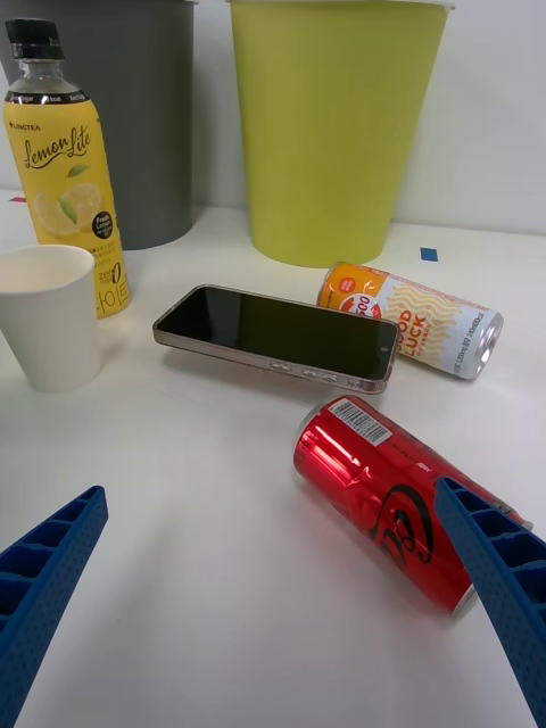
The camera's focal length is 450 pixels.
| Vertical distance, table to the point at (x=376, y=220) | 2 inches |
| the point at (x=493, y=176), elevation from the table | 3 inches |
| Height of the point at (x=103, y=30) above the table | 8 inches |
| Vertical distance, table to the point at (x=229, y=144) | 3 inches |
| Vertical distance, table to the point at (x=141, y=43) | 8 inches |
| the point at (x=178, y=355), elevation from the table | 0 inches |
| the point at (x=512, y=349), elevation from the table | 0 inches |
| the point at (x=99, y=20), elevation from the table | 8 inches |
